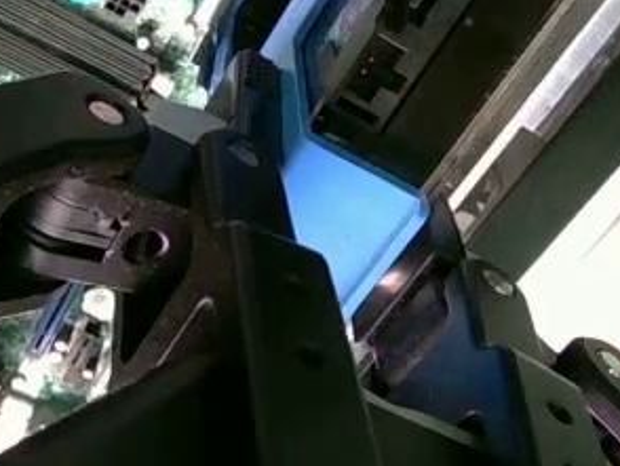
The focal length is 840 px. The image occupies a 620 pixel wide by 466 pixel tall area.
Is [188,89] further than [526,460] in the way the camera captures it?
Yes

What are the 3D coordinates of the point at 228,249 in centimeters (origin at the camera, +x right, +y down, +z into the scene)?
(-0.9, 0.2, 9.3)

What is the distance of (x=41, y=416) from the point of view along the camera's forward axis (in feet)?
1.48

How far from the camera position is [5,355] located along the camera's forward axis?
436 millimetres

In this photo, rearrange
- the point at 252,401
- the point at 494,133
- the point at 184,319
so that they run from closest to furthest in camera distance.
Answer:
1. the point at 252,401
2. the point at 184,319
3. the point at 494,133

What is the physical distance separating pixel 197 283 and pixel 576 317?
1.263 feet

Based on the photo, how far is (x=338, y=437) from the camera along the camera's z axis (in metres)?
0.08

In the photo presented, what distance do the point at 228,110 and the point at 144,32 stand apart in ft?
0.71

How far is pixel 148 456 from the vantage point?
73 millimetres

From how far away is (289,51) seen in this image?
163 millimetres

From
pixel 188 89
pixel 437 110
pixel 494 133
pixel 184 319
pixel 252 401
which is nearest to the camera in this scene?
pixel 252 401

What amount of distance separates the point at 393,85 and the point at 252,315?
0.246 feet

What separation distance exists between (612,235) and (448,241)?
31.3 centimetres

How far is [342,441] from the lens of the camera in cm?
7.6

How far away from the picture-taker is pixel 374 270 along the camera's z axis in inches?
5.78

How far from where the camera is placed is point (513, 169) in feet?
0.68

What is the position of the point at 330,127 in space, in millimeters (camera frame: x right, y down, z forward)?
(3, -19, 150)

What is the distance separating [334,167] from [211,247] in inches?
1.87

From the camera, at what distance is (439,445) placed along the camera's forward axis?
0.302 feet

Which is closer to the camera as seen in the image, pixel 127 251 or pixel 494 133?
pixel 127 251

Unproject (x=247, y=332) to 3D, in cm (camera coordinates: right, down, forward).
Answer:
(-0.6, 1.0, 8.2)

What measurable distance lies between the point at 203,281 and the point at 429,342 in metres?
0.04
